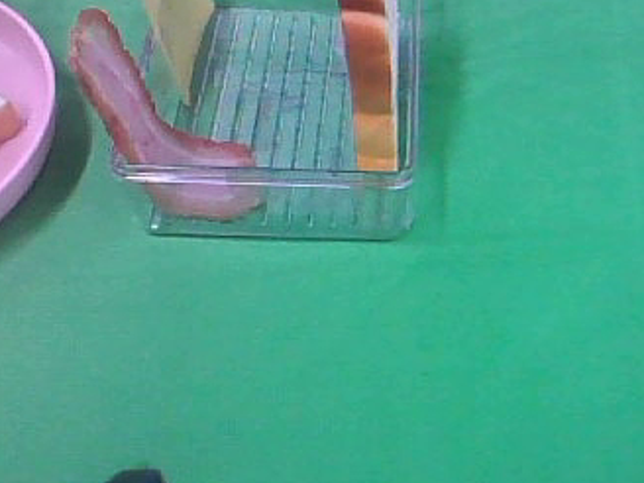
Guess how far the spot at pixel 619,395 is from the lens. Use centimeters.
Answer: around 39.6 cm
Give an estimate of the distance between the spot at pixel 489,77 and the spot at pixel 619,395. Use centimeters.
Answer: around 20.6 cm
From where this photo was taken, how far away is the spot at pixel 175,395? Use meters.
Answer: around 0.412 m
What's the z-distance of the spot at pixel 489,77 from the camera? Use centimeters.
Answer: around 53.0 cm
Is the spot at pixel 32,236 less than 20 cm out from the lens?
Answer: no
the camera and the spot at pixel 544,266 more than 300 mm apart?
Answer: yes
